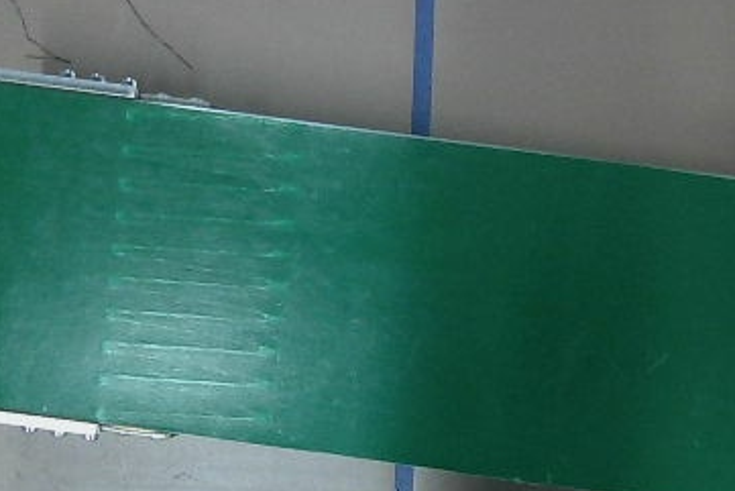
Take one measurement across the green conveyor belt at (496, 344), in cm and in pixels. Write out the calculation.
True size ≈ 14.8 cm
Edge pixels: (479, 474), (523, 151)
Apparent size = √((523 - 479)² + (474 - 151)²) = 326 px
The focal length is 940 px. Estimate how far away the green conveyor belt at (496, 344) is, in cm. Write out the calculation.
Depth = focal length · true size / apparent size = 940 · 14.8 / 326 = 42.7 cm
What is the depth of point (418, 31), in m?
0.492
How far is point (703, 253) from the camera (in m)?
0.427
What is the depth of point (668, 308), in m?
0.428
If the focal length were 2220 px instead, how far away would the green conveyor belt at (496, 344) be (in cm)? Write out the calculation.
Depth = focal length · true size / apparent size = 2220 · 14.8 / 326 = 100.8 cm
